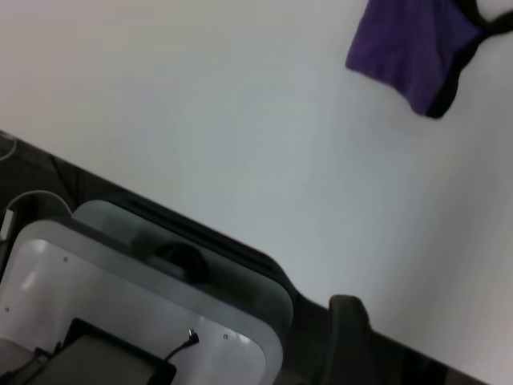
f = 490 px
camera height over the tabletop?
450 mm
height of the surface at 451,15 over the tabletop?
21 mm
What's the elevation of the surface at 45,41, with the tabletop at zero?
0 mm
